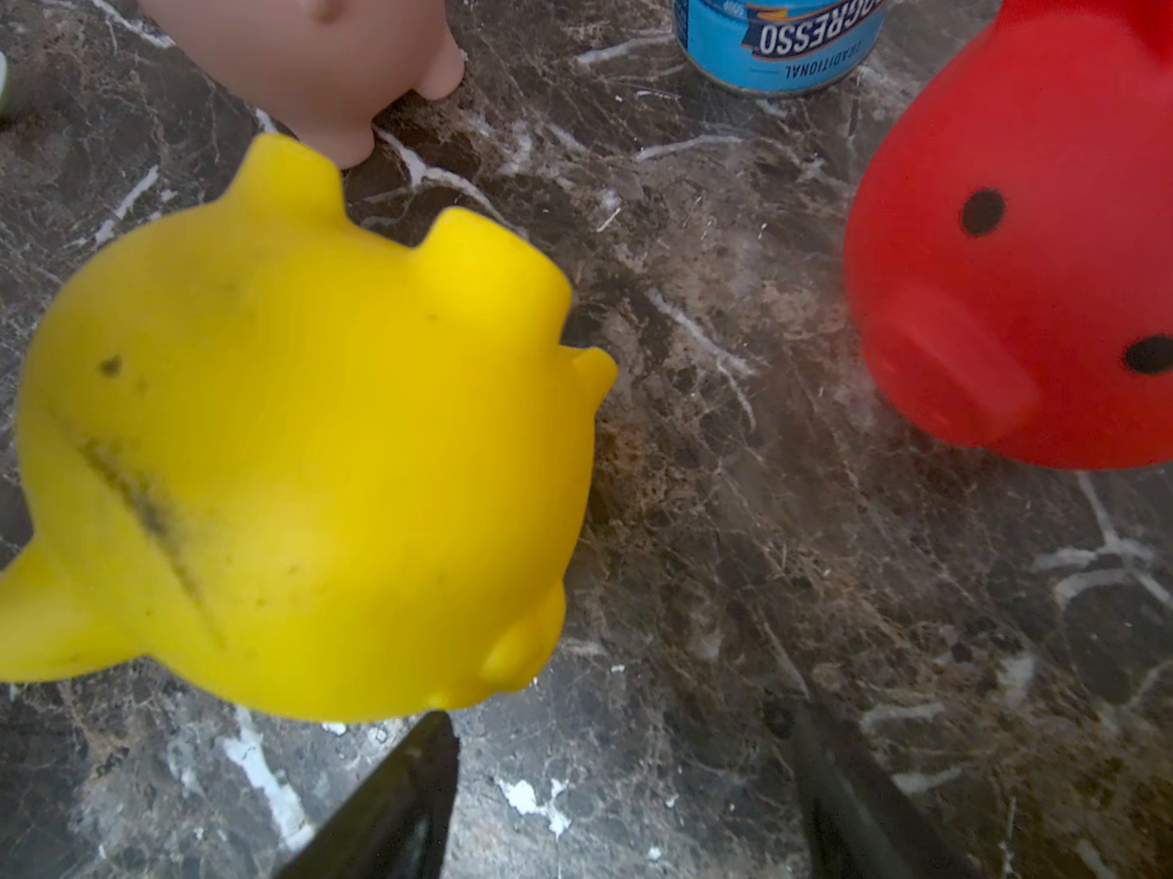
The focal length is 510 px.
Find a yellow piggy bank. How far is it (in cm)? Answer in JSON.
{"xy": [305, 410], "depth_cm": 7.9}
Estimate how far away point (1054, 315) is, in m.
0.093
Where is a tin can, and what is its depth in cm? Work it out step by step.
Pixel: (774, 51)
Opposite edges: (683, 48), (871, 48)
Apparent size = 871 - 683 = 188 px
Actual size ≈ 7.1 cm
Depth = focal length × actual size / apparent size = 510 × 7.1 / 188 = 19.3 cm
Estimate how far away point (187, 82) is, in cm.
23.1
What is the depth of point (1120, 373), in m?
0.092
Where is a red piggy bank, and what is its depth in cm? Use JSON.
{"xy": [1102, 221], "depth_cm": 8.5}
